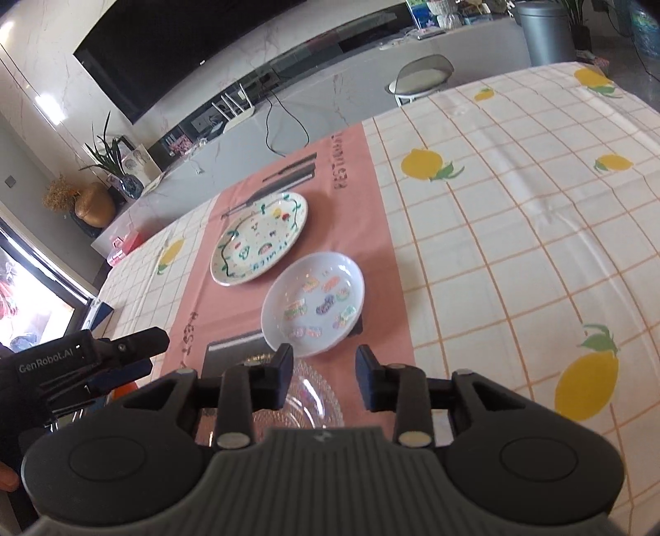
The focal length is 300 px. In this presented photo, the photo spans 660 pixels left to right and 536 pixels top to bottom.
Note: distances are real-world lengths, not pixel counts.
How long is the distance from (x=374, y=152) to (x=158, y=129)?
5.882 ft

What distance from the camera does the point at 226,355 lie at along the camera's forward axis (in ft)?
0.949

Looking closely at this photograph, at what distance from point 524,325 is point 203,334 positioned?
1.022 feet

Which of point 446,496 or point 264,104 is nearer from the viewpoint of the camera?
point 446,496

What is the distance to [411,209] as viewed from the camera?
0.285m

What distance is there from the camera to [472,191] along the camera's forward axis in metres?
0.260

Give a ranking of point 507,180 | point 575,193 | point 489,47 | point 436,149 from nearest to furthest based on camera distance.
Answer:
point 575,193 < point 507,180 < point 436,149 < point 489,47

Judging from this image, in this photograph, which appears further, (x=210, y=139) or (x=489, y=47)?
(x=210, y=139)

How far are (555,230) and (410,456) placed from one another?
0.753 feet

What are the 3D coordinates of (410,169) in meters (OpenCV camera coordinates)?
(0.096, -0.122, 0.323)

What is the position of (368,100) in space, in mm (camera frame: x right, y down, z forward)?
(203, -823, 1259)

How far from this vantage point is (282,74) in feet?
4.506

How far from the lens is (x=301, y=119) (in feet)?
4.409

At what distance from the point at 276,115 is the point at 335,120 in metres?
0.288

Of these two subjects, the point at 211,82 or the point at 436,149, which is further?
the point at 211,82

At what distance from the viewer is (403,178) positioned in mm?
318

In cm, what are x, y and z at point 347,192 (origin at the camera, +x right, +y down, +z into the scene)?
(2.7, -9.9, 35.2)

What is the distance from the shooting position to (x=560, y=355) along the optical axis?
0.146 m

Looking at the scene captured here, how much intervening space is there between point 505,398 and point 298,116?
150.9 centimetres

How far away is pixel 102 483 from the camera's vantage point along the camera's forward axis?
0.035m

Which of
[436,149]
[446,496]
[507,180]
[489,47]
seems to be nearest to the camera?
[446,496]

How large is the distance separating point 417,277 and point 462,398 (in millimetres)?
173

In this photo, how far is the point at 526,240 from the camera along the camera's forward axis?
0.664 feet
